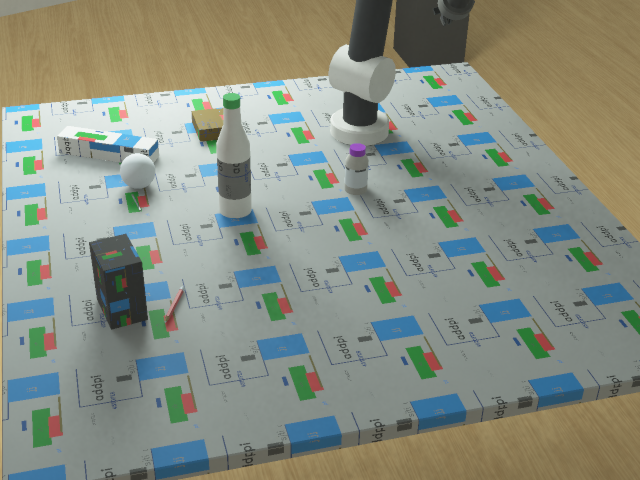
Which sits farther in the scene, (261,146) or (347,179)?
(261,146)

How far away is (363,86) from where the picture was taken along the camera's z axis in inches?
75.54

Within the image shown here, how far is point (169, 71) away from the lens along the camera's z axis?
4.170 metres

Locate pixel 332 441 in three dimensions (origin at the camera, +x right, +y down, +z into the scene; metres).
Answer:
(0.017, 0.278, 1.324)

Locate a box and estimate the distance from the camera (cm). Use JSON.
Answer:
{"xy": [119, 281], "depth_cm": 145.3}

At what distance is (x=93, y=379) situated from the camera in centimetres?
140.2

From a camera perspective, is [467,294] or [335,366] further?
[467,294]

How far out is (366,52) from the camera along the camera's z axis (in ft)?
6.278

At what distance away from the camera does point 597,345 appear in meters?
1.487

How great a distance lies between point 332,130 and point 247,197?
1.127ft

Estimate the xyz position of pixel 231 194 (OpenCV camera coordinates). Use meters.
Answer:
(-0.160, -0.082, 1.735)

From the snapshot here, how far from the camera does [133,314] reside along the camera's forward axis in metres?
1.498

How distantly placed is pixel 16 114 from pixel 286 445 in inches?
44.77

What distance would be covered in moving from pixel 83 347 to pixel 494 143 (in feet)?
3.243

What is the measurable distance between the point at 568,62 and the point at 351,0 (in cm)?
120.5

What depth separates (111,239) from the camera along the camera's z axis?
1499 millimetres

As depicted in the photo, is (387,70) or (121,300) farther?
(387,70)

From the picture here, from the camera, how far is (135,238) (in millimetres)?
1703

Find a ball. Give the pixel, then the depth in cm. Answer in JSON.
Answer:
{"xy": [137, 171], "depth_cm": 179.9}
